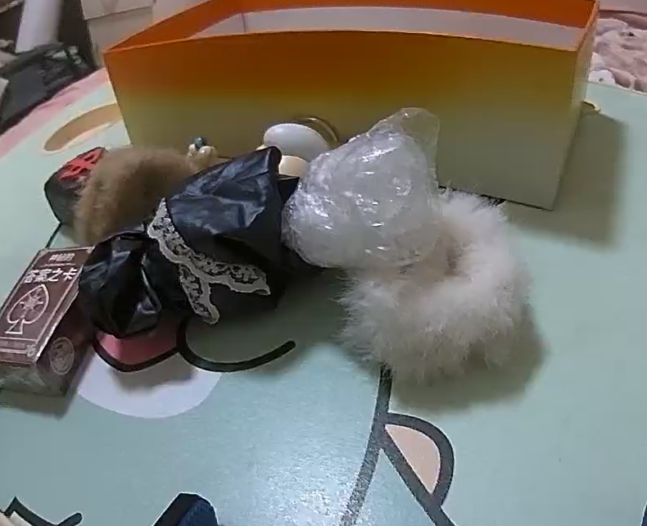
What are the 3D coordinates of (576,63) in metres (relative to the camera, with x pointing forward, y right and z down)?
(0.144, 0.079, -0.071)

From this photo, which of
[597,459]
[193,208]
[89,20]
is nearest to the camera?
[597,459]

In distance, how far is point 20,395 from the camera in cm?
15.8

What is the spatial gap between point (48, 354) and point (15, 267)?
10.7 centimetres

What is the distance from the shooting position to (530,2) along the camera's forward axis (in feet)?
0.784

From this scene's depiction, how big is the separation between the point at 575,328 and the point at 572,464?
4.7 centimetres

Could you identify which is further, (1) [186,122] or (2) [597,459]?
(1) [186,122]

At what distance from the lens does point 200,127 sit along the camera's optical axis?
0.251 m

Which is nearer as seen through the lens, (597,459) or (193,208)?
(597,459)

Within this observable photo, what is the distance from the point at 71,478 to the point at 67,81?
6.131 feet

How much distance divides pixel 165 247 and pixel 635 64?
88.7 centimetres

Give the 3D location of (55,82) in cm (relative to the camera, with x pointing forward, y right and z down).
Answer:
(157.1, -99.6, -68.3)

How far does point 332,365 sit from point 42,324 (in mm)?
102

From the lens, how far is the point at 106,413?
0.145 m

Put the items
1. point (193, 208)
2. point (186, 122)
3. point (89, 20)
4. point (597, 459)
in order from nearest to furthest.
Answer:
point (597, 459), point (193, 208), point (186, 122), point (89, 20)

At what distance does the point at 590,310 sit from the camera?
0.472ft

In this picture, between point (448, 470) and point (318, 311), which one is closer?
point (448, 470)

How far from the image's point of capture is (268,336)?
158 millimetres

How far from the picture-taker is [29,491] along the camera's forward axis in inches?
5.00

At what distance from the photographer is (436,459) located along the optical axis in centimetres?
11.5

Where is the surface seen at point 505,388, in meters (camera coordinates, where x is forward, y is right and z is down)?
(0.128, 0.049, 0.034)

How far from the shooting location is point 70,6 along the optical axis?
4.919 feet

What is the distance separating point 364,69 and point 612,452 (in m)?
0.157
